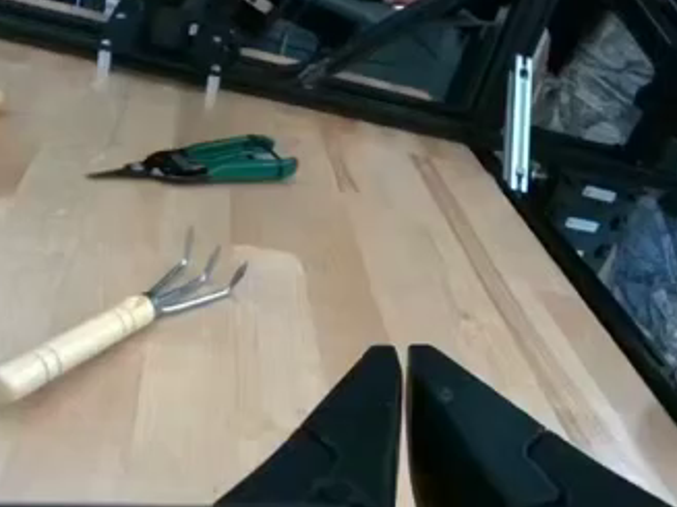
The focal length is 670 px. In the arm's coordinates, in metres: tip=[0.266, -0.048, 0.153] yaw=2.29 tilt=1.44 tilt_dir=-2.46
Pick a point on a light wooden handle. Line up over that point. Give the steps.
Light wooden handle: pixel (65, 352)
Going straight down, the gripper lands: below the picture
Offset right in the picture ≈ -0.093 m
Offset up in the picture ≈ 0.156 m
Picture right, in the arm's axes = (cos(yaw), sin(yaw)) = (cos(2.29), sin(2.29)) = (-0.659, 0.752)
Picture up, in the arm's axes = (-sin(yaw), cos(yaw)) = (-0.752, -0.659)
Move = offset right · picture right + offset up · picture up = -0.093 · (-0.659, 0.752) + 0.156 · (-0.752, -0.659) = (-0.056, -0.173) m
New position = tip + move = (0.266, -0.048) + (-0.056, -0.173) = (0.210, -0.221) m
Distance to move = √((-0.056)² + (-0.173)²) = 0.182 m
Lined up before moving (within 0.02 m)? 0.182 ≥ 0.02, so no
